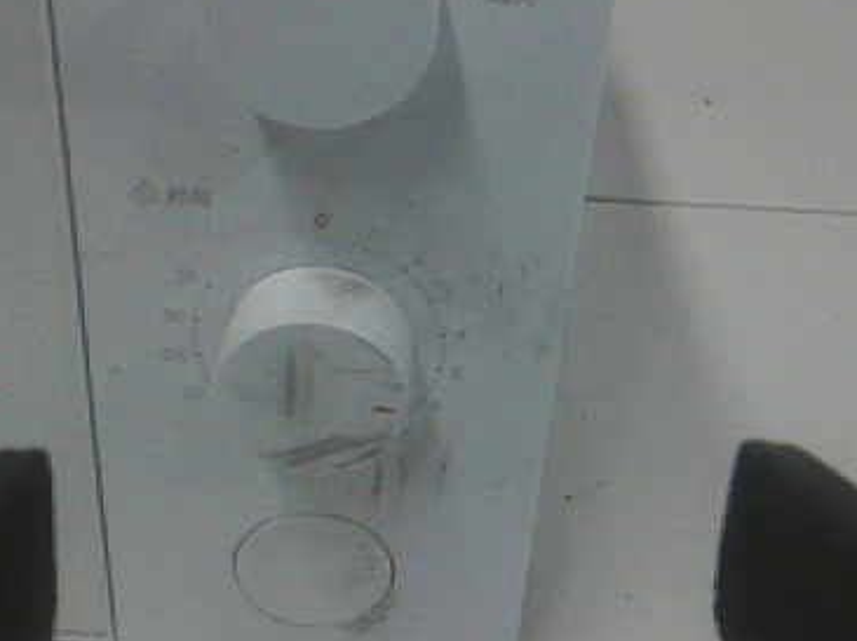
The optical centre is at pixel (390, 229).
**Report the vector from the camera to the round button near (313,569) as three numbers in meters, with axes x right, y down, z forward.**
[-0.017, 0.076, 0.260]

